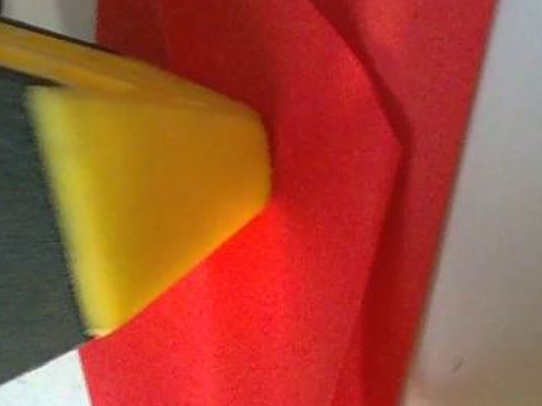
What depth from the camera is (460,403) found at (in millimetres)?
86

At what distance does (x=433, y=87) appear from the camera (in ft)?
0.29

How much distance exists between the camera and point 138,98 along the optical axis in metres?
0.09

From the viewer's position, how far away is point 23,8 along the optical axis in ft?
0.57

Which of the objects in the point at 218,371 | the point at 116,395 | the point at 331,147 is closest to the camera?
the point at 331,147

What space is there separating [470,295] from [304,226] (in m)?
0.03

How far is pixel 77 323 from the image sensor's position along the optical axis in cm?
8.6

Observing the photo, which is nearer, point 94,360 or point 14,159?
point 14,159

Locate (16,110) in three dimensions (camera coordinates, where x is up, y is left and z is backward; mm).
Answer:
(11, 31, -76)

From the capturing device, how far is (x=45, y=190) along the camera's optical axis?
8.0 cm

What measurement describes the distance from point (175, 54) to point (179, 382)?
0.07 meters

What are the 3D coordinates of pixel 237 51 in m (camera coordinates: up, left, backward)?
(0.027, 0.006, -0.113)

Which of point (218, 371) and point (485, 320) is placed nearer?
point (485, 320)

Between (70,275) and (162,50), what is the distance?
63 mm

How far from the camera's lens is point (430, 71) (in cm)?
8.8

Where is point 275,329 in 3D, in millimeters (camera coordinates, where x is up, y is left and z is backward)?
(-23, -1, -109)

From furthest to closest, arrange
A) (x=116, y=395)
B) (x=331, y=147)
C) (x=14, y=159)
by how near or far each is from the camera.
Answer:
1. (x=116, y=395)
2. (x=331, y=147)
3. (x=14, y=159)

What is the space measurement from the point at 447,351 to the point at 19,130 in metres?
0.07

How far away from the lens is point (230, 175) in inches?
3.87

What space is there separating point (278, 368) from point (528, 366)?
4.6 cm

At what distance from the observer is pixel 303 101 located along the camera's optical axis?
0.10 m

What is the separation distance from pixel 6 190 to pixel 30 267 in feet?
0.04

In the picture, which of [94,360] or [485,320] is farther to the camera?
[94,360]
